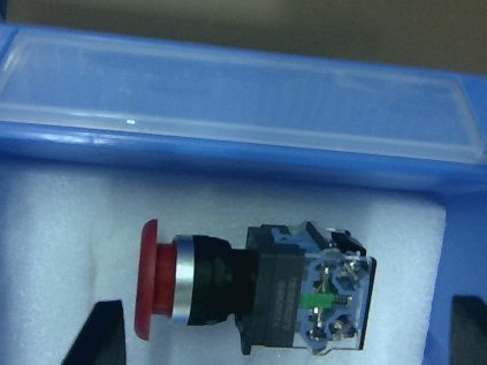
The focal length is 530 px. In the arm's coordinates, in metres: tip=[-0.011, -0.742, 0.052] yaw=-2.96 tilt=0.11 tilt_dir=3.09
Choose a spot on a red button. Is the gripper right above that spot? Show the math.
Red button: at (255, 284)
Where the gripper would land: (273, 284)
Error right in the image ≈ -0.006 m
Error up in the image ≈ -0.001 m
Image right, in the arm's axes = (cos(yaw), sin(yaw)) = (cos(-2.96), sin(-2.96)) = (-0.984, -0.181)
Image up, in the arm's axes = (-sin(yaw), cos(yaw)) = (0.181, -0.984)
Move = error right × image right + error up × image up = -0.006 × (-0.984, -0.181) + (-0.001) × (0.181, -0.984) = (0.006, 0.002) m
Goal = tip + move = (-0.011, -0.742) + (0.006, 0.002) = (-0.005, -0.740) m
Length of the move = √(0.006² + 0.002²) = 0.006 m
Lined up (within 0.02 m)? 0.006 < 0.02, so yes
